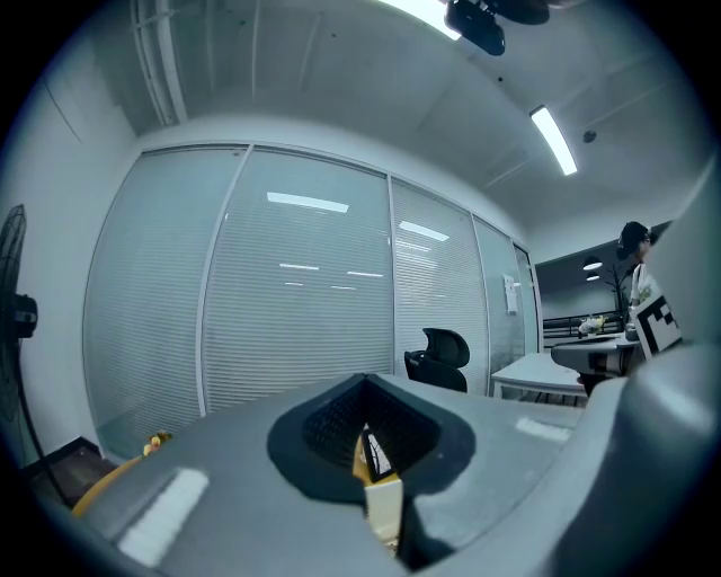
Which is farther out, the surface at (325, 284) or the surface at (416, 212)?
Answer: The surface at (416, 212)
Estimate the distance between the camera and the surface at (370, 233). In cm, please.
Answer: 106.6 centimetres
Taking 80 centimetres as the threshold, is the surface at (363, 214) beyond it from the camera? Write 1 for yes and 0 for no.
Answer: 1
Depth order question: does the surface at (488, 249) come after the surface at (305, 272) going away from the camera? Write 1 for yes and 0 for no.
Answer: 1
